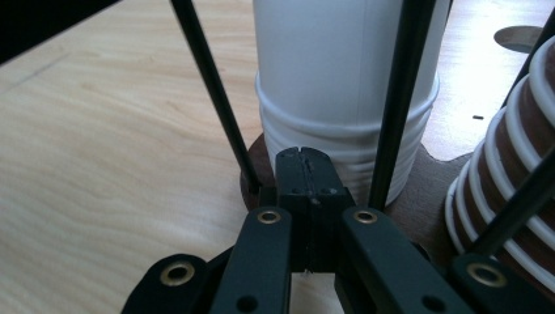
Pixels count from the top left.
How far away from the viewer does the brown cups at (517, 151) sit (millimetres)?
80 millimetres.
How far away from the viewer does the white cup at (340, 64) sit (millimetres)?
88 millimetres.
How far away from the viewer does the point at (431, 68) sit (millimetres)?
83 millimetres.
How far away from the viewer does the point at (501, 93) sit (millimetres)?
201 millimetres.
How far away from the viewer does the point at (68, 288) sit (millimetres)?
147 millimetres.
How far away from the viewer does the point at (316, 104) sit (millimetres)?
99 millimetres.
